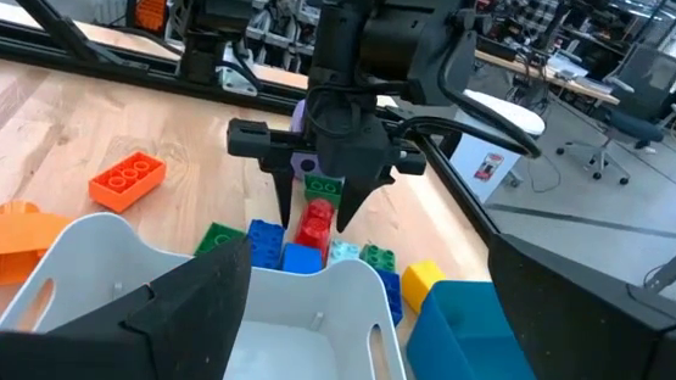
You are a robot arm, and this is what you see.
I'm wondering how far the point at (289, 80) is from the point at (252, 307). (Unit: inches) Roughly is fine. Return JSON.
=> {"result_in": 20}
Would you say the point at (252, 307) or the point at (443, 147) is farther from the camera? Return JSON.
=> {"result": "point at (443, 147)"}
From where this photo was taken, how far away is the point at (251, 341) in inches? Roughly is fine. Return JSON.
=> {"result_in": 11}
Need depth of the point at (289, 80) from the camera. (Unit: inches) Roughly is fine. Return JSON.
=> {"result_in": 28}
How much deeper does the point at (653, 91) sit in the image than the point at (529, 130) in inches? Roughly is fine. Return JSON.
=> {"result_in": 62}
